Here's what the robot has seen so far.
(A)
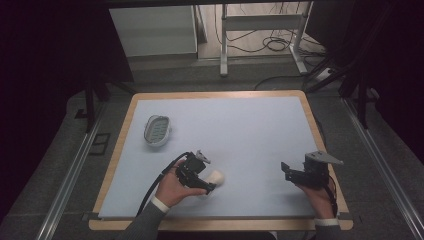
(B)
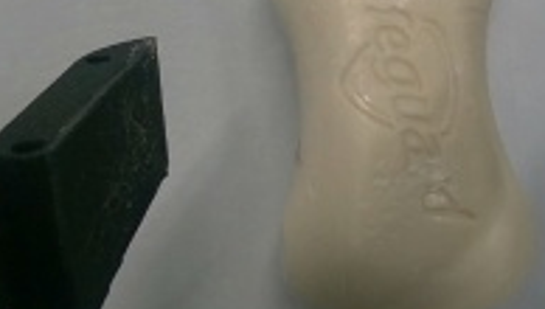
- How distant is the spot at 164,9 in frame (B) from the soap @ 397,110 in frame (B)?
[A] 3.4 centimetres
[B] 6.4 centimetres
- B
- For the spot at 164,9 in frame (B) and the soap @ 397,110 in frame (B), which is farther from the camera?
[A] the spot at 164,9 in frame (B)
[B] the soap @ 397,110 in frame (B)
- A
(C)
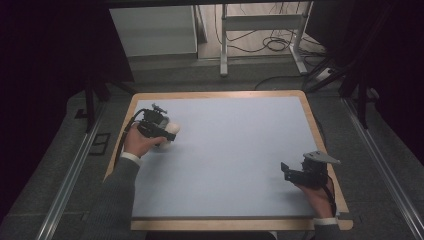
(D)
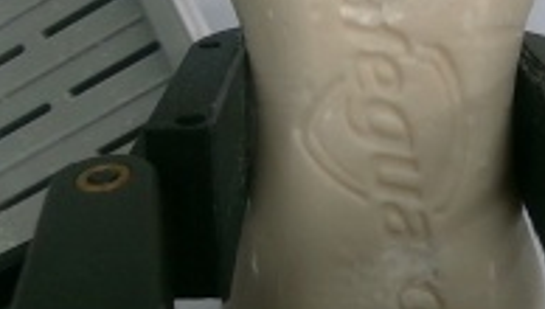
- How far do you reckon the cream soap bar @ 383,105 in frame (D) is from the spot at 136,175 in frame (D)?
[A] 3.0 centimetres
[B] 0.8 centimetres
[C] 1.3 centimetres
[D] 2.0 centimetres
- A
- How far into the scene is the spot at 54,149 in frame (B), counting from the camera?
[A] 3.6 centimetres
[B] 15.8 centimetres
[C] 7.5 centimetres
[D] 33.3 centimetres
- C
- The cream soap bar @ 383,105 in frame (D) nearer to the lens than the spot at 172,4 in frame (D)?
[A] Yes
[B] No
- A
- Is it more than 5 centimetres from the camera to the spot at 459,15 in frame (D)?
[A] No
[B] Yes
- B
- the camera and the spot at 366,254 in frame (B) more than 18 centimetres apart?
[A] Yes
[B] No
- B
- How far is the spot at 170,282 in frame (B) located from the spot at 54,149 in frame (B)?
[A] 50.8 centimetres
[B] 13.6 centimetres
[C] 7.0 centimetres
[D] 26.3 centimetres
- C
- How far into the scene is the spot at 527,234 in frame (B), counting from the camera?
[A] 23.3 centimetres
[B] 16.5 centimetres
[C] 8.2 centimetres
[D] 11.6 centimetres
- D
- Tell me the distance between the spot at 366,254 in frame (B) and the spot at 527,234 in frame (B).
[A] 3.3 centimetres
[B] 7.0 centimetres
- A
